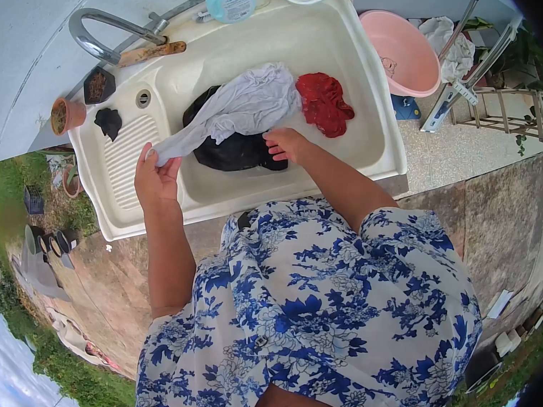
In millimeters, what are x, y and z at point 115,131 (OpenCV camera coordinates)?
(-542, -263, 608)

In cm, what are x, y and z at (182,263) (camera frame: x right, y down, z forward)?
(-14.4, 10.0, 33.4)

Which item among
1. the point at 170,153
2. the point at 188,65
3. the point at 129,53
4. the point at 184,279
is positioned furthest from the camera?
the point at 188,65

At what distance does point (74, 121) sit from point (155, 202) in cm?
57.0

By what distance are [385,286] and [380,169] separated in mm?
405

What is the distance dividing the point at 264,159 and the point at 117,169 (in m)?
0.541

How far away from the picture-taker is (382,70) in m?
0.391

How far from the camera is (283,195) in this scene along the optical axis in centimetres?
56.4

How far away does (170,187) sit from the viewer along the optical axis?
36.3 centimetres

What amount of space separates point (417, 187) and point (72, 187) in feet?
9.157

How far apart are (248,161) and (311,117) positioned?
0.230 metres

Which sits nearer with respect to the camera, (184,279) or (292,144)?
(184,279)

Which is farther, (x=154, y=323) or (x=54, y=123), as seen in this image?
(x=54, y=123)

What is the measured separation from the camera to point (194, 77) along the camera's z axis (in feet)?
1.968

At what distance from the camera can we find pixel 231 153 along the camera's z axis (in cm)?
62.1

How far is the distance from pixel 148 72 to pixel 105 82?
0.139 metres

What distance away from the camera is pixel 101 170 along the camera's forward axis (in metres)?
0.656

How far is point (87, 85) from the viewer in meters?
0.437

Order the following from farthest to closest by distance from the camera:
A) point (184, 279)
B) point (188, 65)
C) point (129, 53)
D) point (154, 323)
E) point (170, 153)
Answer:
point (188, 65) → point (129, 53) → point (170, 153) → point (184, 279) → point (154, 323)

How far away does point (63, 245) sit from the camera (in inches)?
70.86

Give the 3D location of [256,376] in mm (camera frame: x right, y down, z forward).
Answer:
(-7, 142, 141)

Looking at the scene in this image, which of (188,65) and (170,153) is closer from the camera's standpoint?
(170,153)

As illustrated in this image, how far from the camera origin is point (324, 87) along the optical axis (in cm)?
56.3
